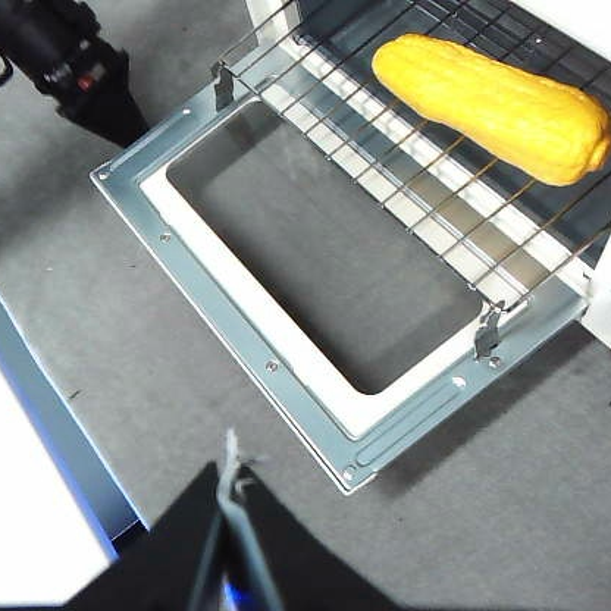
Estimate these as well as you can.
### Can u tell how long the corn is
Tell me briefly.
Looks like 133 mm.

